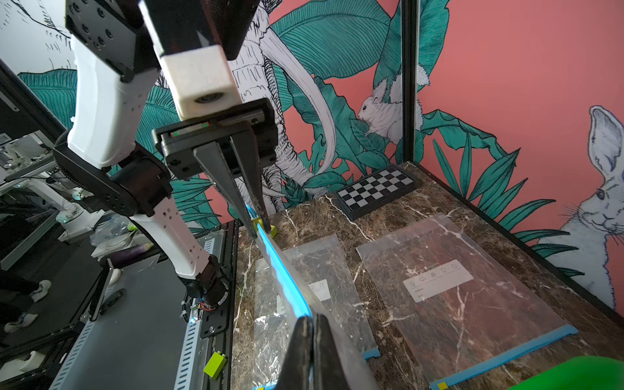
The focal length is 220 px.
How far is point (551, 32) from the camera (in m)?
0.363
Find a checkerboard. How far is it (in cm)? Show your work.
Location: (388, 183)
Endpoints: (340, 207), (407, 174)
Apparent size = √((407 - 340)² + (207 - 174)²) = 75 px
Actual size ≈ 24.7 cm
Depth = focal length × actual size / apparent size = 220 × 24.7 / 75 = 72.5 cm
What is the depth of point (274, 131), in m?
0.224
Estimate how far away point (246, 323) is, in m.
0.547
